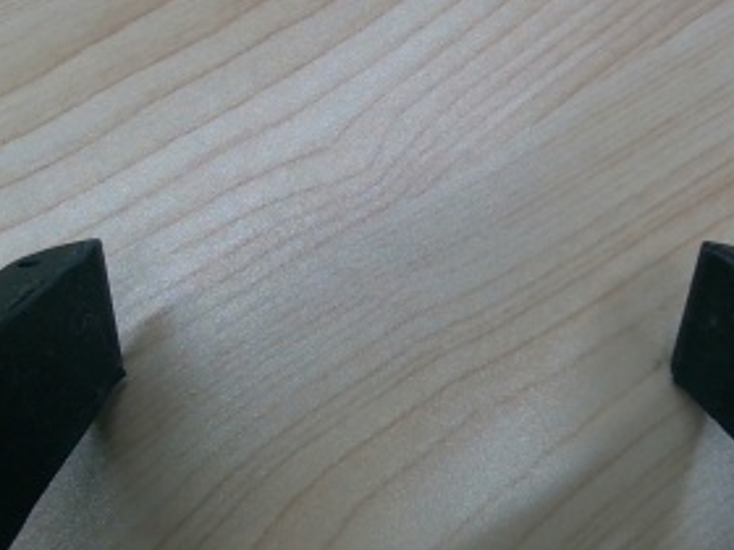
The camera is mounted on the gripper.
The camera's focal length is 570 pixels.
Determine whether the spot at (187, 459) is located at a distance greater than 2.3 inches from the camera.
Yep.

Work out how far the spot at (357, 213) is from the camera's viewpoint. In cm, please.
11

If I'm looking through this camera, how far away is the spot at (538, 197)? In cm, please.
11

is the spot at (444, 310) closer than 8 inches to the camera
Yep.

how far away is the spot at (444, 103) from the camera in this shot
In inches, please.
5

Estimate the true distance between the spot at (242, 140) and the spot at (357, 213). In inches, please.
1

